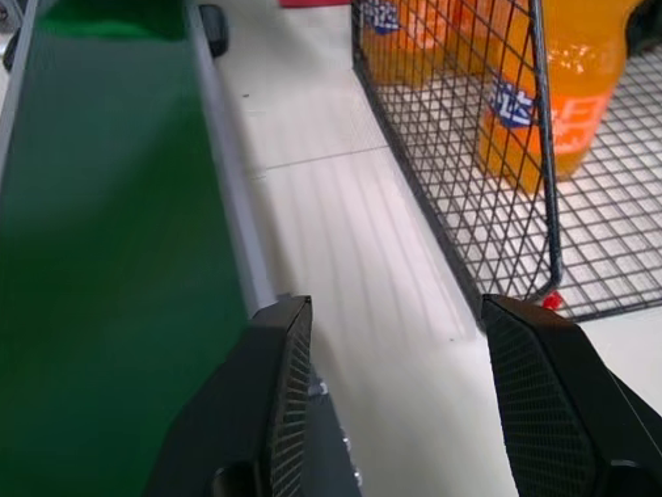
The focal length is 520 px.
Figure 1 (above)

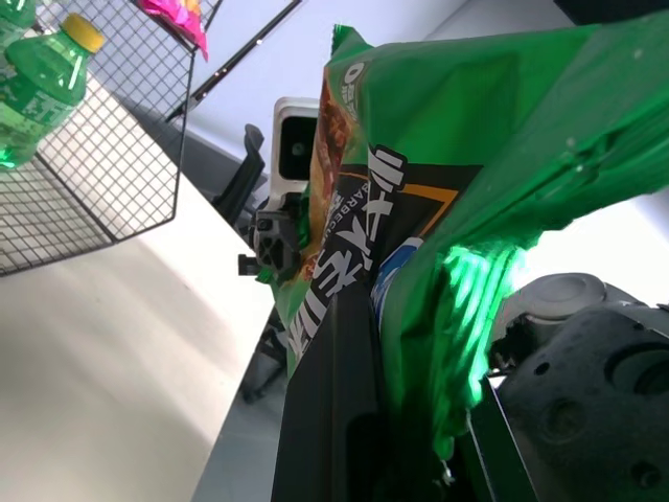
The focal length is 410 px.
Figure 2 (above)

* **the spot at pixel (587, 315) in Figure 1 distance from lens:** 233 millimetres
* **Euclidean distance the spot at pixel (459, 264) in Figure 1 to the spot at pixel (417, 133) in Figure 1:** 114 millimetres
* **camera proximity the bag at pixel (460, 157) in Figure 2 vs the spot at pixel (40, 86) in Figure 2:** the bag at pixel (460, 157) in Figure 2
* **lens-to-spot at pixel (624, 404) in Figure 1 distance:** 64 millimetres
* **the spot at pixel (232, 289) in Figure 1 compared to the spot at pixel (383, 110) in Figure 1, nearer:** the spot at pixel (232, 289) in Figure 1
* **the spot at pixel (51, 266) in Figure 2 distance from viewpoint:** 350 millimetres
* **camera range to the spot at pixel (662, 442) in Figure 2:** 163 millimetres
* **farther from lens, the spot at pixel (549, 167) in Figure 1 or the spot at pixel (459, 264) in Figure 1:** the spot at pixel (459, 264) in Figure 1
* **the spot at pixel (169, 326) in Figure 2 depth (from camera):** 429 millimetres
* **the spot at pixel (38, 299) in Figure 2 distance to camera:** 317 millimetres
